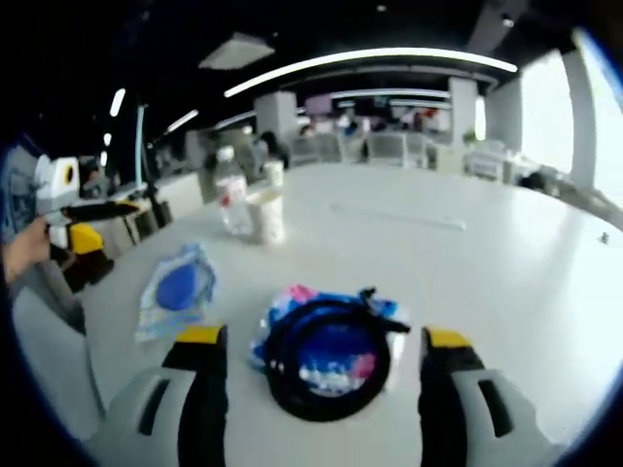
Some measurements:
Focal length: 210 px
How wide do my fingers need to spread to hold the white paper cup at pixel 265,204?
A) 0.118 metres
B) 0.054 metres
B)
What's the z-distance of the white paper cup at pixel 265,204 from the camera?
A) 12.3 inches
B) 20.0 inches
A)
